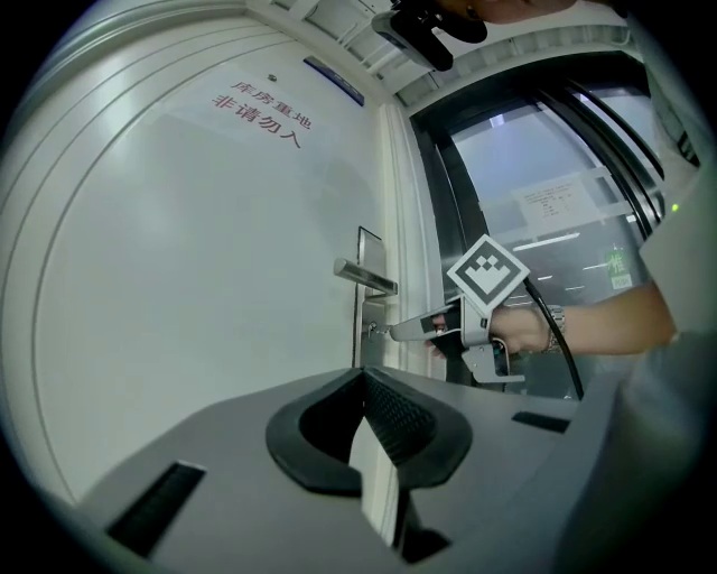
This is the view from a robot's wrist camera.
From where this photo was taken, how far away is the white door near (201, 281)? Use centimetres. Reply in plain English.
I'd say 13.4 cm.
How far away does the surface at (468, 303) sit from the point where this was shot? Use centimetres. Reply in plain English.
Estimated at 16.1 cm.
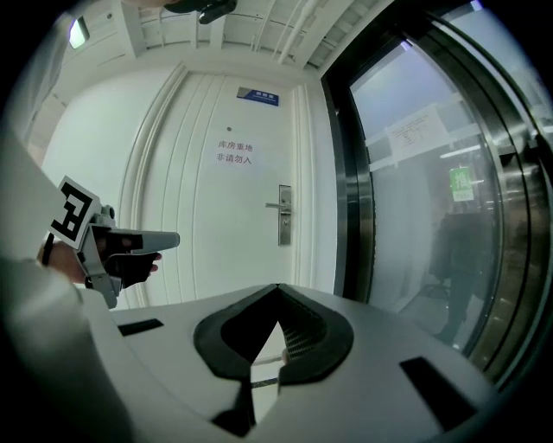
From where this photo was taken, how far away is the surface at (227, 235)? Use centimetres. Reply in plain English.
I'd say 60.8 cm.
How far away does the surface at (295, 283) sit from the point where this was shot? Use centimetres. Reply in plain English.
Estimated at 68.7 cm.
